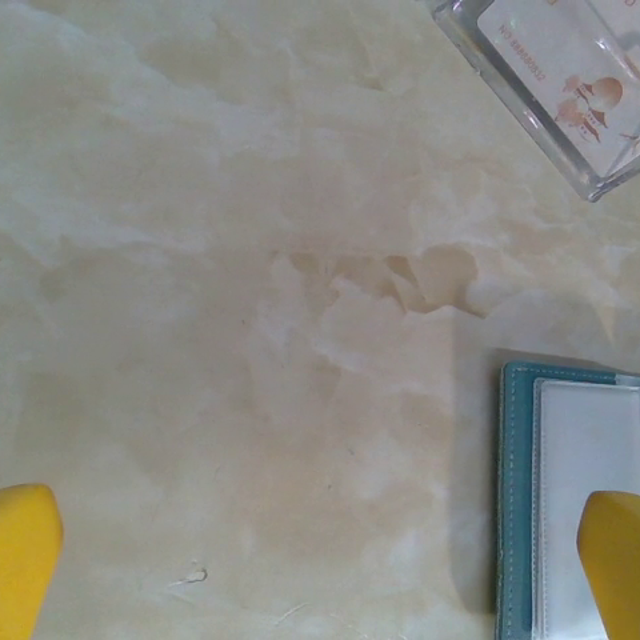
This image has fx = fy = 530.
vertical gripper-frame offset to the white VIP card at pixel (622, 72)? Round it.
0.07 m up
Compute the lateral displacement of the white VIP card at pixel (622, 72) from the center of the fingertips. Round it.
0.12 m to the right
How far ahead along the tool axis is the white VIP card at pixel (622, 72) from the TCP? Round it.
0.16 m
